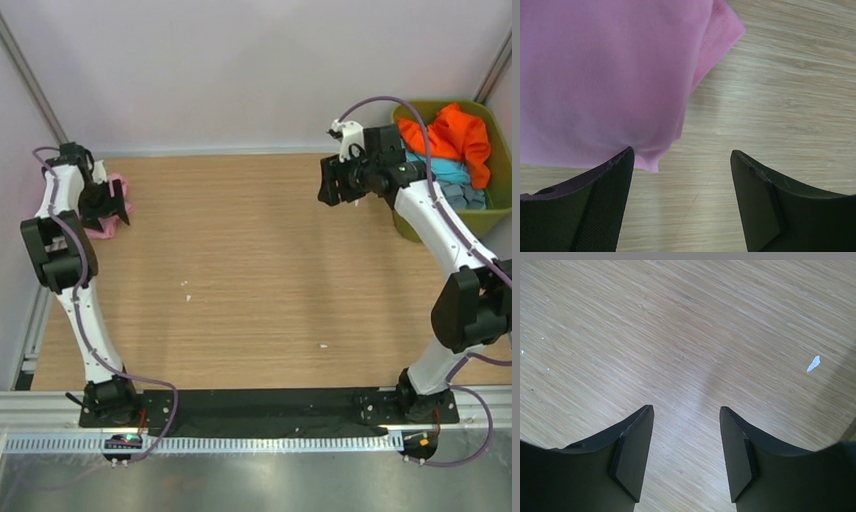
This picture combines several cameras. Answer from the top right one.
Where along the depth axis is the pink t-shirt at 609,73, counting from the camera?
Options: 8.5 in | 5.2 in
5.2 in
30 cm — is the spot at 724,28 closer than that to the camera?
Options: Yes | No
Yes
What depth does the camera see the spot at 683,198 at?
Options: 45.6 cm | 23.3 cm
23.3 cm
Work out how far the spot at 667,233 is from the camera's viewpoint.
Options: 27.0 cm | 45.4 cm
27.0 cm
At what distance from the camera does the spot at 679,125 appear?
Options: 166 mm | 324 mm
166 mm
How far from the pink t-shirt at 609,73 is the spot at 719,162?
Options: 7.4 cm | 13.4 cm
13.4 cm
